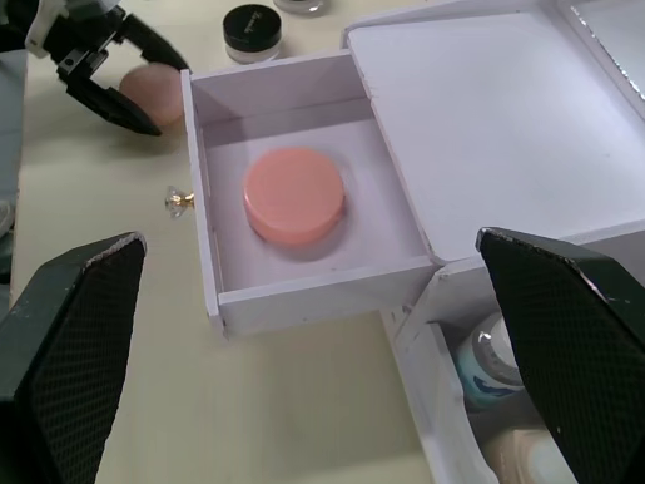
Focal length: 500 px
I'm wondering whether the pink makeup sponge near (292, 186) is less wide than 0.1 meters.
yes
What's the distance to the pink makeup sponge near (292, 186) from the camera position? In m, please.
approx. 0.264 meters
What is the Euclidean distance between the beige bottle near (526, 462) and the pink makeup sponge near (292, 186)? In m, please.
approx. 0.163 meters
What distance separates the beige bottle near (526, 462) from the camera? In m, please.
approx. 0.207 meters
